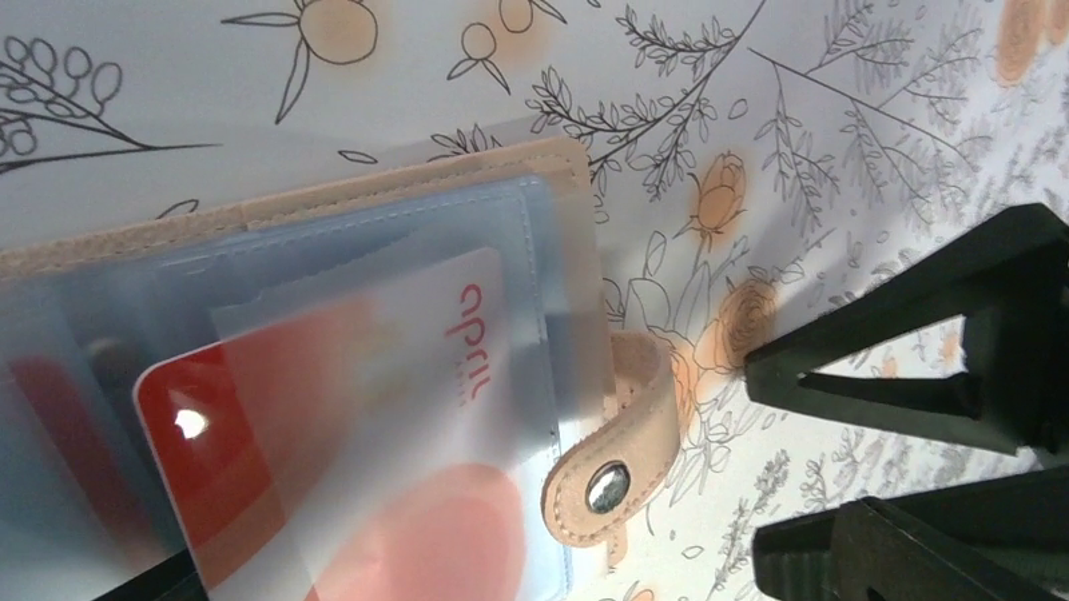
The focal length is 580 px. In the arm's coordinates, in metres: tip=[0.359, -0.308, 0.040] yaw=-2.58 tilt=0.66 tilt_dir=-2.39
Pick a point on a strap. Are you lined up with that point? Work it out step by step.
Strap: pixel (635, 444)
Where the gripper would land if it went straight down: (565, 515)
Offset right in the image ≈ 0.016 m
Offset up in the image ≈ 0.008 m
Image right, in the arm's axes = (cos(yaw), sin(yaw)) = (cos(-2.58), sin(-2.58)) = (-0.846, -0.533)
Image up, in the arm's axes = (-sin(yaw), cos(yaw)) = (0.533, -0.846)
Move = offset right × image right + offset up × image up = 0.016 × (-0.846, -0.533) + 0.008 × (0.533, -0.846) = (-0.009, -0.015) m
Target = tip + move = (0.359, -0.308) + (-0.009, -0.015) = (0.350, -0.323) m
Distance to move = √((-0.009)² + (-0.015)²) = 0.017 m
Lined up (within 0.02 m)? 0.017 < 0.02, so yes
